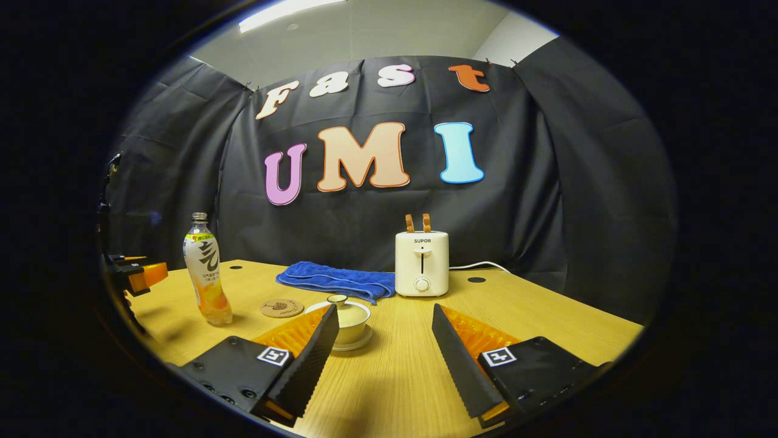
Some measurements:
Question: What would you say the width of the white toaster is? In centimetres, please. A rough figure will do.
Answer: 13 centimetres.

Question: Between the blue towel at (309,275) and the white toaster at (420,247), what's the distance? In centimetres, please. A rough figure will do.
Answer: 34 centimetres.

